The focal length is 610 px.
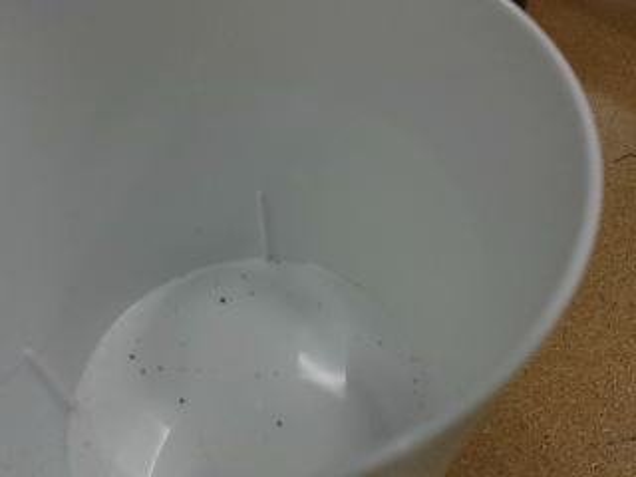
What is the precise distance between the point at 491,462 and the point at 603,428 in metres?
0.064

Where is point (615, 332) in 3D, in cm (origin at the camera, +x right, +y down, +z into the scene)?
(17.1, 5.7, 36.6)

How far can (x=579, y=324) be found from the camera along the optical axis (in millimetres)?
371

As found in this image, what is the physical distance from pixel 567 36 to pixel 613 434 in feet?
1.323

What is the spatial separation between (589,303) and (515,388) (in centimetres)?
8.1

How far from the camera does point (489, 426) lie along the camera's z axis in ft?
1.082

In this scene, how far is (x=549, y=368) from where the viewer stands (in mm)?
352

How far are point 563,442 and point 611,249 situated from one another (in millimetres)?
148

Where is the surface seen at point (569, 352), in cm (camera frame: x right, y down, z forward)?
(14.1, 6.7, 35.8)

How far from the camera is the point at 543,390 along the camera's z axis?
343 mm

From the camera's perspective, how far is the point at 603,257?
0.405 meters

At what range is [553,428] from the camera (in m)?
0.328

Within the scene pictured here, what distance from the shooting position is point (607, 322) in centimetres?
37.1

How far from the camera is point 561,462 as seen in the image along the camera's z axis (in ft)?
1.036

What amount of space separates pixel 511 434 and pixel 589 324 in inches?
3.58

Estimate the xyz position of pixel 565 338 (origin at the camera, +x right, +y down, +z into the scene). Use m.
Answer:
(0.141, 0.060, 0.365)

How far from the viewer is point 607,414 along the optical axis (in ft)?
1.090
